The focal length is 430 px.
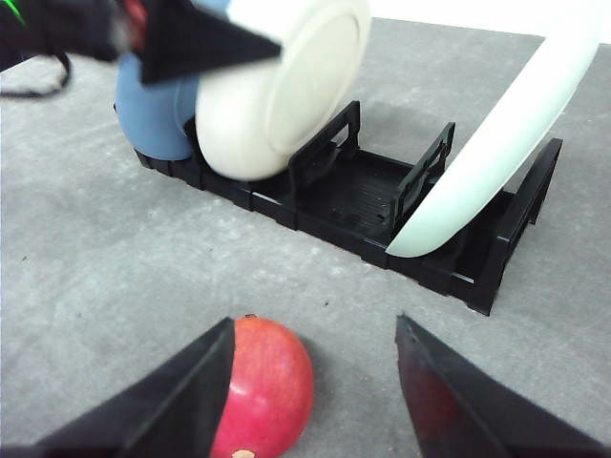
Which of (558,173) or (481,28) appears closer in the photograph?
(558,173)

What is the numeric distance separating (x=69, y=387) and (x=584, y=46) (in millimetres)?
383

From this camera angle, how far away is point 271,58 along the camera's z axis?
272 millimetres

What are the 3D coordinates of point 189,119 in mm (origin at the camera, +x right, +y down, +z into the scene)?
(-116, -101, 405)

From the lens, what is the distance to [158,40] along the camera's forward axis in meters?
0.246

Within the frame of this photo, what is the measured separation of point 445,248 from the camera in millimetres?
313

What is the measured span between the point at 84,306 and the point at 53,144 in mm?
301

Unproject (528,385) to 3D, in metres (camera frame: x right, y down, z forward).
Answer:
(0.137, 0.101, 0.276)

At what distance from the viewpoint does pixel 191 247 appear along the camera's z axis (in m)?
0.400

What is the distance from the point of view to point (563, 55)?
8.01 inches

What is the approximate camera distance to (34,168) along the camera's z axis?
0.526 m

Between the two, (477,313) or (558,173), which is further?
(558,173)

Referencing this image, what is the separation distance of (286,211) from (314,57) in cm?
13.9

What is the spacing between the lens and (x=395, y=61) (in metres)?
0.616

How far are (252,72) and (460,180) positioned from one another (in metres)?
0.147

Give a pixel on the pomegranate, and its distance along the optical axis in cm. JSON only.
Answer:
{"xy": [272, 382], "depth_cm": 23.0}

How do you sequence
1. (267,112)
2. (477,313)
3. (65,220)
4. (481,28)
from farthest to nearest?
(481,28)
(65,220)
(477,313)
(267,112)

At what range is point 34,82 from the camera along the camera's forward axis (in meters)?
0.712
